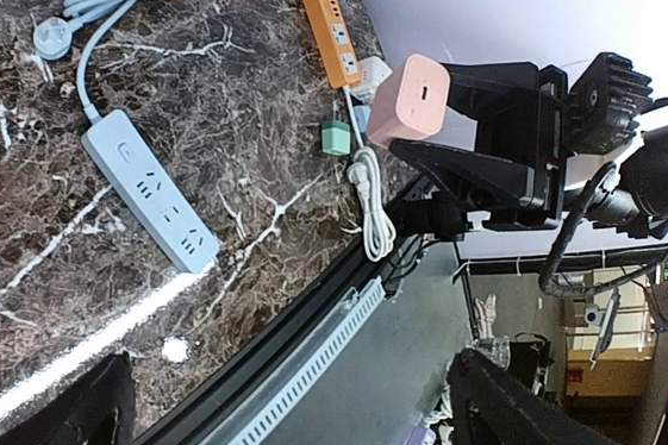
- the strip side relative to gripper (left/right): Left
- finger alignment to the charger: Right by 58 millimetres, then up by 35 millimetres
- the charger camera distance: 199 millimetres
- the strip distance along gripper axis: 255 millimetres
